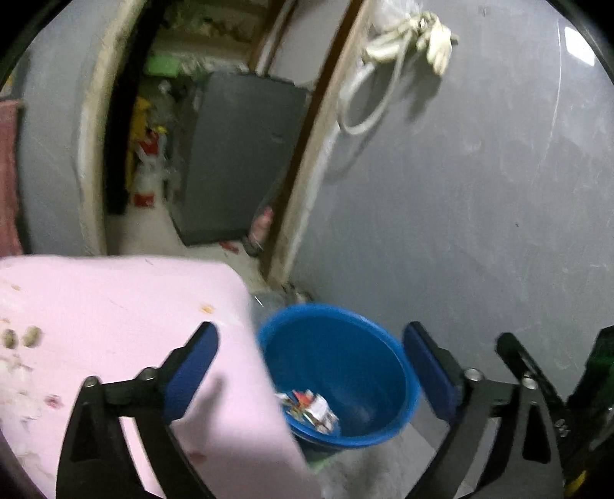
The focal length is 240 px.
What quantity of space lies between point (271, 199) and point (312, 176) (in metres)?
0.432

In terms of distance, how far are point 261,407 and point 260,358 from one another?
5.2cm

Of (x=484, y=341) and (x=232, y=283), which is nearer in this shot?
(x=232, y=283)

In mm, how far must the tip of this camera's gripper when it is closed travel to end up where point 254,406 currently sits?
92

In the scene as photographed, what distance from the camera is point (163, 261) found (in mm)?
249

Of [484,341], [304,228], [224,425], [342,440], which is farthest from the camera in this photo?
[304,228]

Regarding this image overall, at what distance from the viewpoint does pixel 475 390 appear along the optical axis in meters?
0.054

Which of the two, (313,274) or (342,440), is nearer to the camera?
(342,440)

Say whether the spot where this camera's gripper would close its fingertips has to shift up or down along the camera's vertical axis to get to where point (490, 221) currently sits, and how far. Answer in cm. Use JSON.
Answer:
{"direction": "up", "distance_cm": 12.6}

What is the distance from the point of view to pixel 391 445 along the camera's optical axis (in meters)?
0.520

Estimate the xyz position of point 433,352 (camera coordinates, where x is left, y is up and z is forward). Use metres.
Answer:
(-0.050, -0.038, 0.080)

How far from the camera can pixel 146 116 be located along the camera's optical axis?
3.127 ft

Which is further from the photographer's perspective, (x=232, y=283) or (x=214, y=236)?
(x=214, y=236)

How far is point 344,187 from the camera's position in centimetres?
82.9

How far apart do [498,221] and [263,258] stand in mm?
927

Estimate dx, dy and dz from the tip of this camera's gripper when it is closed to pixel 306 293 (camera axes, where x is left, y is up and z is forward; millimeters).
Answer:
(9, -121, 907)

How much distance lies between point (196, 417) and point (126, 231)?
1.292 m

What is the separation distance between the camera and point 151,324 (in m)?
0.174

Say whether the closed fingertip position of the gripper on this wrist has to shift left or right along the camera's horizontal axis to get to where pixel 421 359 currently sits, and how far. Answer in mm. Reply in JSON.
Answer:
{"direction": "right", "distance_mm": 48}

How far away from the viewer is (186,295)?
0.218m

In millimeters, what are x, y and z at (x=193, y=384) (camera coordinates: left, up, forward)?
(47, -51, 77)

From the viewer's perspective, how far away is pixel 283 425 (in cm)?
15.0

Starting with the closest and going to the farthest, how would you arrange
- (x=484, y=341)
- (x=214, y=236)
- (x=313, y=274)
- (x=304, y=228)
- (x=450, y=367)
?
(x=450, y=367), (x=484, y=341), (x=304, y=228), (x=313, y=274), (x=214, y=236)

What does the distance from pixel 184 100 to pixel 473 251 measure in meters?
1.434

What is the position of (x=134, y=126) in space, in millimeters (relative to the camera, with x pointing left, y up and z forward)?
(1018, 777, 930)

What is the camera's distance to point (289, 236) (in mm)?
920

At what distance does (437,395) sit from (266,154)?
1.118 metres
